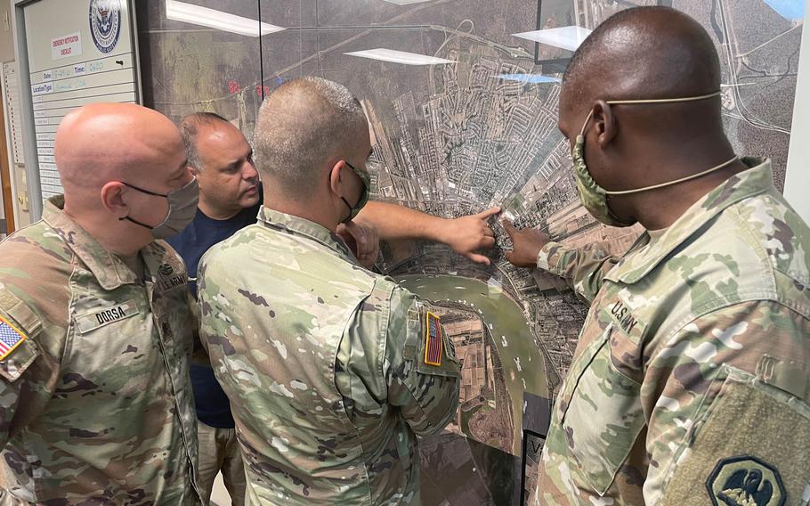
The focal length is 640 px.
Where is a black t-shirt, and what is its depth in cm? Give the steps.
Position in the image: (191, 257)
Endpoints: (209, 425), (211, 218)
Apparent size = √((211 - 209)² + (425 - 218)²) = 207 px
True size ≈ 54.3 cm
Distance from the camera = focal length · true size / apparent size = 640 · 54.3 / 207 = 167.9 cm
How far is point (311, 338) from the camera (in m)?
1.04
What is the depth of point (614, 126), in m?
0.89
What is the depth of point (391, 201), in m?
1.72
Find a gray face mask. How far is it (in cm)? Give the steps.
Position in the image: (175, 210)
Endpoints: (141, 225), (198, 194)
Apparent size = √((198 - 141)² + (225 - 194)²) = 65 px
True size ≈ 12.1 cm
Distance from the camera = focal length · true size / apparent size = 640 · 12.1 / 65 = 119.1 cm
